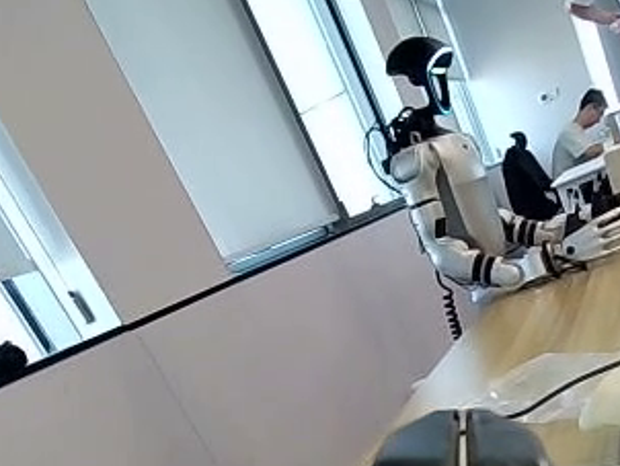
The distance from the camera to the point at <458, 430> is 8.0 cm.
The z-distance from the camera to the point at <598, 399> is 40.2 cm.
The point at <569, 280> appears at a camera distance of 92.8 cm.
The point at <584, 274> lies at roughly 91.6 cm from the camera.
